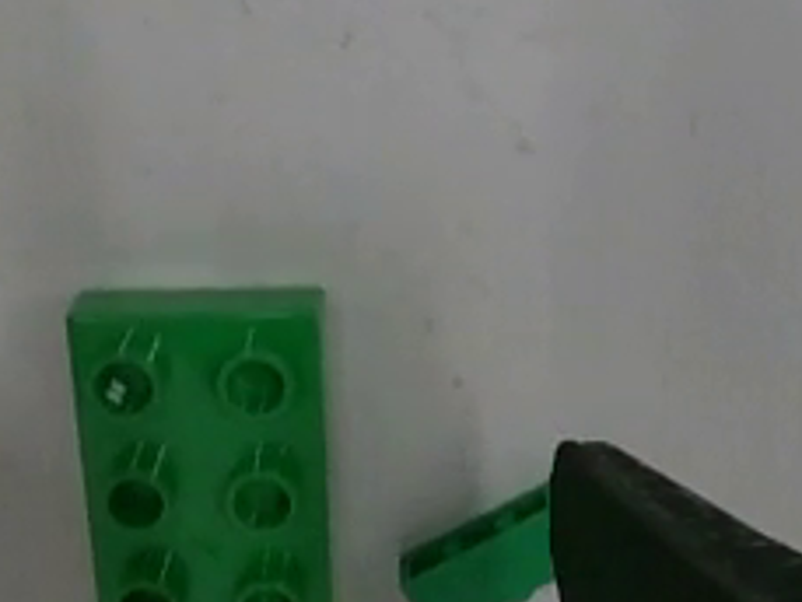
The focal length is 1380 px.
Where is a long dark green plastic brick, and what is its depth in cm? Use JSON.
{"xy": [194, 383], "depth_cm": 16.9}
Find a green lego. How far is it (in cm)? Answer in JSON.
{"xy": [474, 568], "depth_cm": 17.7}
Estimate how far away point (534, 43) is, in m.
0.158
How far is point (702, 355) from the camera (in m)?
0.170
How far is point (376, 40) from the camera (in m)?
0.159
